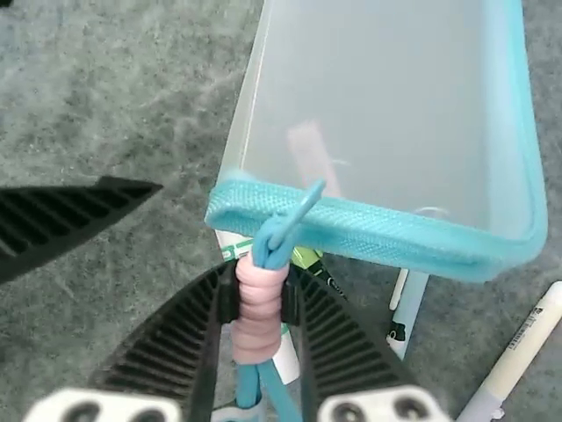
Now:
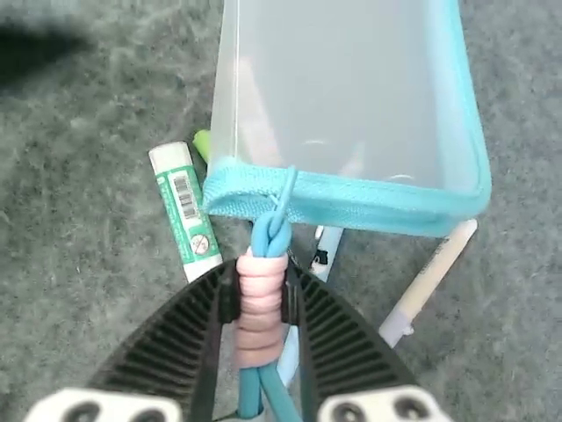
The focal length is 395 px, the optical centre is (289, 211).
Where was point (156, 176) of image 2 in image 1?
[222, 248]
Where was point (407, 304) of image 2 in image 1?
[496, 384]
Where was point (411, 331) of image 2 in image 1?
[501, 414]
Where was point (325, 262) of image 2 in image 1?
[402, 338]
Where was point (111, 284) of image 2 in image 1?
hidden
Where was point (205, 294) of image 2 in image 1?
on the gripper
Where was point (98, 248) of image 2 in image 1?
hidden
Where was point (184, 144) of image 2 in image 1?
hidden
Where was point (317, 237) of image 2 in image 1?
[392, 308]
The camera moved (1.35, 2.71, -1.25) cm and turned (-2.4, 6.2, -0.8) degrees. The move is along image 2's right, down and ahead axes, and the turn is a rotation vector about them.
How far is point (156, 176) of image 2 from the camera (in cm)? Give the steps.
In image 1: (222, 248)
Lens distortion: small
Corrected for the turn = (222, 248) rotated by (2.4, -6.2, 0.8) degrees = (177, 231)
Parallax in y = 231 - 176 = 55 px
Pixels from centre = 231 - 211 = 20 px
Depth = (focal length * move down - pixels from centre * move ahead) / parallax = (395 * 2.71 - 20 * (-1.25)) / 55 = (1070.45 - (-25)) / 55 = 1095.45 / 55 = 19.9 cm
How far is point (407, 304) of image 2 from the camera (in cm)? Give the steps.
In image 1: (496, 384)
Lens distortion: small
Corrected for the turn = (496, 384) rotated by (2.4, -6.2, 0.8) degrees = (439, 359)
Parallax in y = 359 - 304 = 55 px
Pixels from centre = 359 - 211 = 148 px
Depth = (focal length * move down - pixels from centre * move ahead) / parallax = (395 * 2.71 - 148 * (-1.25)) / 55 = (1070.45 - (-185)) / 55 = 1255.45 / 55 = 22.8 cm
